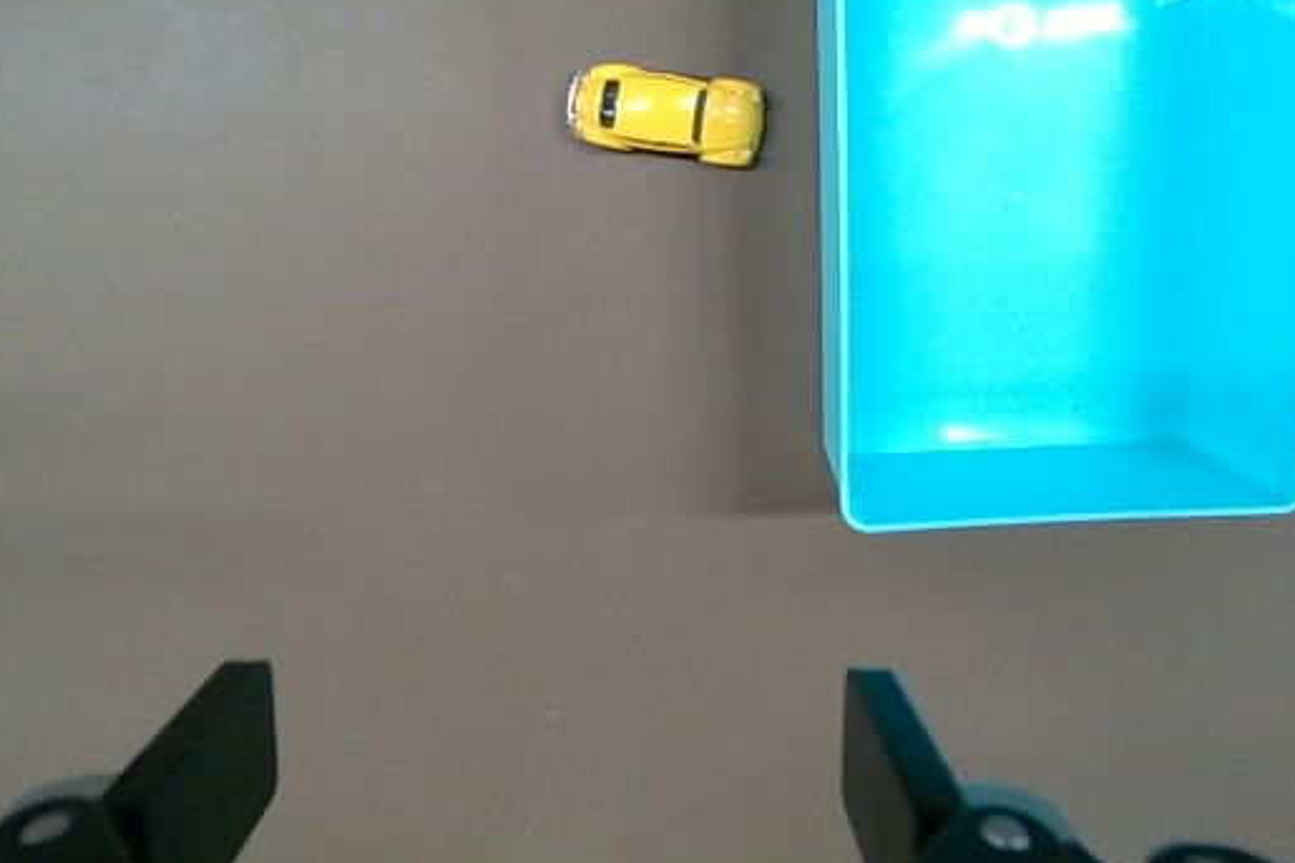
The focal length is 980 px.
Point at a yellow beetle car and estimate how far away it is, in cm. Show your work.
Position in the image: (622, 106)
Edges: (570, 98), (764, 127)
Apparent span = √((764 − 570)² + (127 − 98)²) = 196 px
Actual span ≈ 11.0 cm
Distance from the camera = focal length × actual span / apparent span = 980 × 11.0 / 196 = 55.0 cm
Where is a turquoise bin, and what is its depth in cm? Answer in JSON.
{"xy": [1087, 54], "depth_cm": 55.8}
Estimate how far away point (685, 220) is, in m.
0.576
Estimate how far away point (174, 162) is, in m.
0.570
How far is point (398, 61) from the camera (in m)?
0.560
